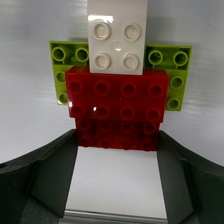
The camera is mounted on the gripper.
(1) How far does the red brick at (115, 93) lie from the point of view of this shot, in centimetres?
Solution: 11.4 cm
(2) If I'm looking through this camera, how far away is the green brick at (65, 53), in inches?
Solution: 4.9 in
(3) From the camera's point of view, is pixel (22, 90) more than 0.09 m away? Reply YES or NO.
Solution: YES
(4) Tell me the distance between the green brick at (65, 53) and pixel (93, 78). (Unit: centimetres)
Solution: 3.0 cm
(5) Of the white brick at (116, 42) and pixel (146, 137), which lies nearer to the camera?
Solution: the white brick at (116, 42)
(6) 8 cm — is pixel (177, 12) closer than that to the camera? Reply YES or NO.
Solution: NO
